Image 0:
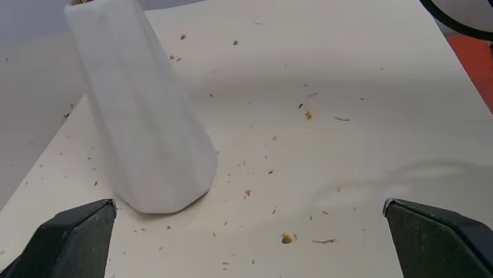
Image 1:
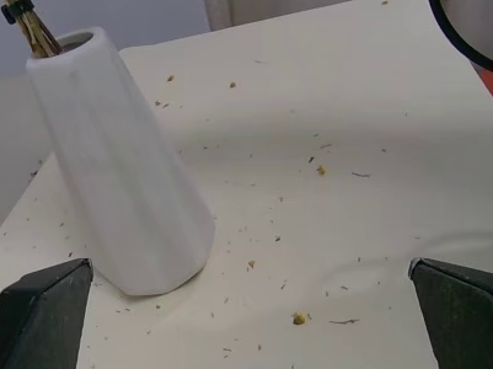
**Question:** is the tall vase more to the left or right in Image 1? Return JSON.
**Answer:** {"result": "left"}

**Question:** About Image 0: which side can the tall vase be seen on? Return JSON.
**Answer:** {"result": "left"}

